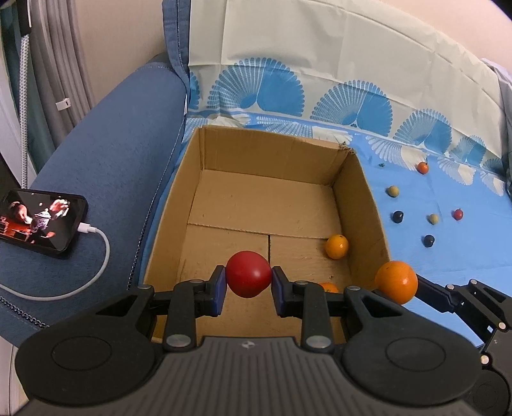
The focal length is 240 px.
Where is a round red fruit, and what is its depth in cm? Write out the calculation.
Location: (248, 274)
Opposite edges: (232, 255), (262, 291)
Size in pixels = sqrt((262 - 232)**2 + (291 - 255)**2) = 47 px
Real size ~ 2.7 cm
Depth = focal length * real size / size in pixels = 240 * 2.7 / 47 = 13.8 cm
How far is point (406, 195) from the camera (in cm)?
51.1
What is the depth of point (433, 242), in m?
0.412
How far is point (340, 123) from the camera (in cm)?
62.8
